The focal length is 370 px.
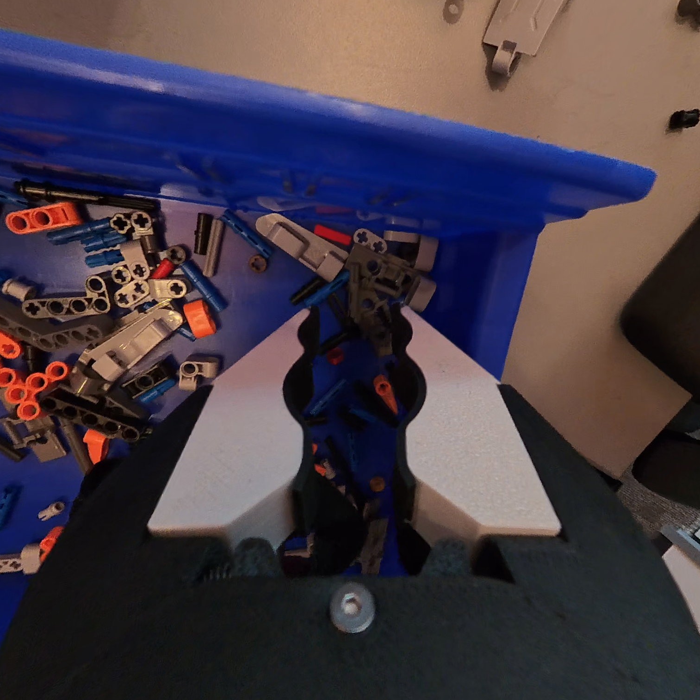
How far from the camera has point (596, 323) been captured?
19.4 centimetres

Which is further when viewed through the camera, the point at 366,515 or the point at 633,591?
the point at 366,515

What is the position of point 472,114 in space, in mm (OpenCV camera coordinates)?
(52, -99, 155)

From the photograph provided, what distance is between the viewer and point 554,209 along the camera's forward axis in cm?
9.4

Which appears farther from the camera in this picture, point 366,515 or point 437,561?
point 366,515

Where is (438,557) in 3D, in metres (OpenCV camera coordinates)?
(0.014, 0.032, 0.058)

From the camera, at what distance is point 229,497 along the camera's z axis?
0.067m

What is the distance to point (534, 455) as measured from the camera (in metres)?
0.074

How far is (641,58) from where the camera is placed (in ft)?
0.511

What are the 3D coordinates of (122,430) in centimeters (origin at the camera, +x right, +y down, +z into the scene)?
(-9.4, 3.4, 15.7)

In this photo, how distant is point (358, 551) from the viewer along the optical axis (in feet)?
0.647

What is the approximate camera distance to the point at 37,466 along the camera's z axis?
174mm

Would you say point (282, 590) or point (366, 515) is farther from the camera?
point (366, 515)

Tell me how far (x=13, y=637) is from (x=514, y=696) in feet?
0.209

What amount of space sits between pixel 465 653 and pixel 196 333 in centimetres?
14.5

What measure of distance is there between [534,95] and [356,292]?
0.111 m

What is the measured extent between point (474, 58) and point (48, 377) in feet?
0.705

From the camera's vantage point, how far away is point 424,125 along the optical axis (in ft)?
0.202

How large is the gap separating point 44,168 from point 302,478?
0.118 meters

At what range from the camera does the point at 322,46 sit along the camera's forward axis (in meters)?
0.141

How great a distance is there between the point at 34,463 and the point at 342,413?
0.143 m
